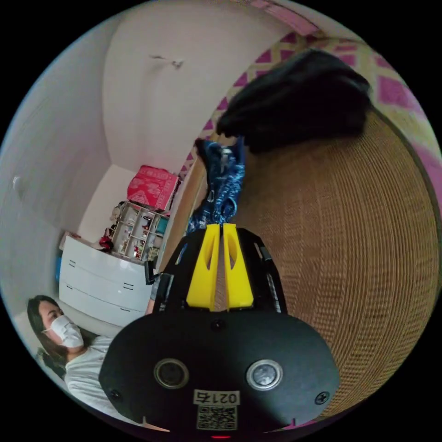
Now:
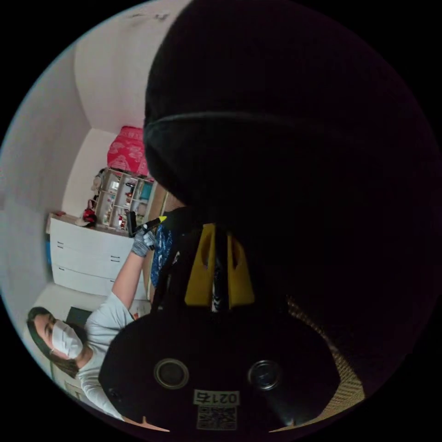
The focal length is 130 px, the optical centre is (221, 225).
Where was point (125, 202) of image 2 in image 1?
[142, 234]
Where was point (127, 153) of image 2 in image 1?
[146, 189]
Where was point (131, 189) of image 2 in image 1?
[148, 222]
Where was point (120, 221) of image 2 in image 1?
[135, 252]
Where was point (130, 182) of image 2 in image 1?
[148, 216]
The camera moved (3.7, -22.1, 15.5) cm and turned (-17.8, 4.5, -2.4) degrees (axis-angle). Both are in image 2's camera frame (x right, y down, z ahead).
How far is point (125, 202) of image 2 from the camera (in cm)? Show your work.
In image 1: (142, 234)
Lens distortion: too large to triangulate
Depth ≈ 280.0 cm
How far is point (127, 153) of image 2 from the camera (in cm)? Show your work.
In image 1: (146, 189)
Lens distortion: too large to triangulate
Depth ≈ 233.9 cm
